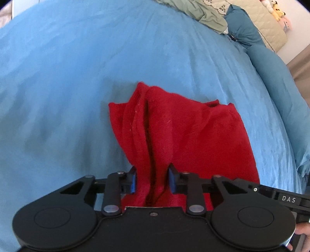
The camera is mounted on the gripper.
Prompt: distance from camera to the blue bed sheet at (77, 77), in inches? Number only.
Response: 7.1

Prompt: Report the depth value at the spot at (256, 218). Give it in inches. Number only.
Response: 1.8

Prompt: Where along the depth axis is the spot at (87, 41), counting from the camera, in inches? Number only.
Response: 8.5

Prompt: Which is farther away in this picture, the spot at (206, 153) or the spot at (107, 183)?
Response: spot at (206, 153)

